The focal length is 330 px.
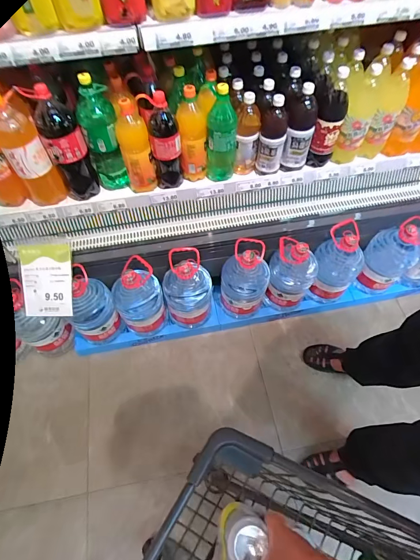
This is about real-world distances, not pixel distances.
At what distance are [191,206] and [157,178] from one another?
136 millimetres

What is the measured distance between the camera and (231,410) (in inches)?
40.87

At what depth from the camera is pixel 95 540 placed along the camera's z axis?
861 mm

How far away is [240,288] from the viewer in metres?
1.068

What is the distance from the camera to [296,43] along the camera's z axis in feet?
3.240

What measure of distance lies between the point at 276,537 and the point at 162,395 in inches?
26.75

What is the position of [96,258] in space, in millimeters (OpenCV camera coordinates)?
(-338, -65, 972)

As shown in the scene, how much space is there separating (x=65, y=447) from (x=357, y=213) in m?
1.147

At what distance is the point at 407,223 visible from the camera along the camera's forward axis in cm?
99.5

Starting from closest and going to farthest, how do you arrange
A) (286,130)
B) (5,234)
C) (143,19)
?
(143,19) → (286,130) → (5,234)

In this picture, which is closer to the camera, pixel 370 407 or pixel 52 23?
pixel 52 23

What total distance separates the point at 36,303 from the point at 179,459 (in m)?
0.615

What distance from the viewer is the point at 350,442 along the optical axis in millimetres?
934

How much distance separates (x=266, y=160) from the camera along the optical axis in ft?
3.266

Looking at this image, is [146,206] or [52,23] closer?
[52,23]

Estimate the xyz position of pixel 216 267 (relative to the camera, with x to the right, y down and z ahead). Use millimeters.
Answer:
(21, -45, 1119)

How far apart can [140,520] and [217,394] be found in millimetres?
398

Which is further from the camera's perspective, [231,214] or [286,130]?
[231,214]

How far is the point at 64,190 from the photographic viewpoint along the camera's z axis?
0.986 meters

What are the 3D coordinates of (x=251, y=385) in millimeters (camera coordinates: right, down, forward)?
(137, 351, 1080)

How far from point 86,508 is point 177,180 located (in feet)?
3.226

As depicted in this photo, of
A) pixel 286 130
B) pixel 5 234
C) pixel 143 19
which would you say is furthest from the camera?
pixel 5 234

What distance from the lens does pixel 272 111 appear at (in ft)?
2.985
